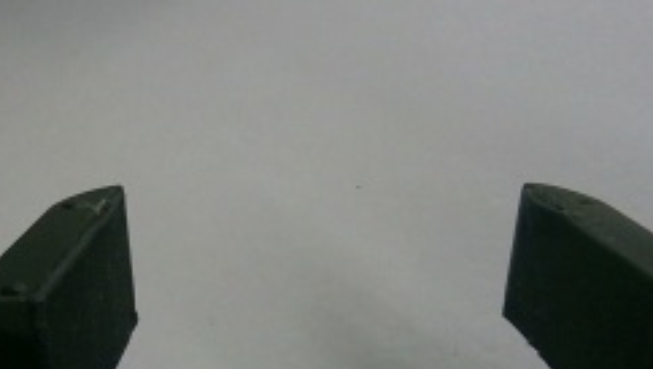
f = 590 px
Depth to pixel 109,60, please. Measure in centimeters. Tell me briefly.
The picture puts pixel 109,60 at a depth of 23.3 centimetres.
how far is pixel 392,203 from pixel 157,359 in real life
Measure in centimeters. Tell me briefly.
Pixel 157,359 and pixel 392,203 sit about 8.1 centimetres from each other.
What is the depth value of pixel 527,303 in centimeters? Use a full sentence.
From where the picture was taken, pixel 527,303 is about 10.1 centimetres away.
Give the depth of pixel 392,203 relative to the camera. Measure in centimeters. Tell me briefly.
In camera coordinates, pixel 392,203 has a depth of 17.8 centimetres.
Estimate the camera's range to pixel 157,359. Measure in centimeters. Tell me briefly.
The camera is separated from pixel 157,359 by 15.4 centimetres.
In this image, which is closer: pixel 400,292 or pixel 608,259? Use a full sentence.
From the camera's viewpoint, the closer of pixel 400,292 and pixel 608,259 is pixel 608,259.
Given 10 centimetres, is pixel 290,122 nearer the camera than that? True or false?
false
For the log: distance between pixel 527,303 and pixel 608,259 in centimeters? Tell me briefly.
The 3D distance between pixel 527,303 and pixel 608,259 comes to 2.2 centimetres.
